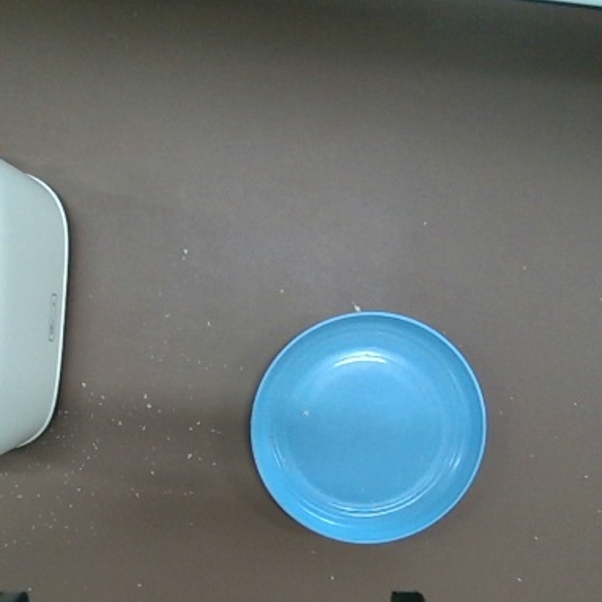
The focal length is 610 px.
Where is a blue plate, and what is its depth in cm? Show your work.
Pixel: (369, 421)
Opposite edges: (251, 427), (484, 427)
Apparent size = 484 - 251 = 233 px
Actual size ~ 19.7 cm
Depth = focal length * actual size / apparent size = 610 * 19.7 / 233 = 51.6 cm
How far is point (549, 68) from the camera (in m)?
0.512
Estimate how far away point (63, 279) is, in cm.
50.5
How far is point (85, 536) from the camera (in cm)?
54.7
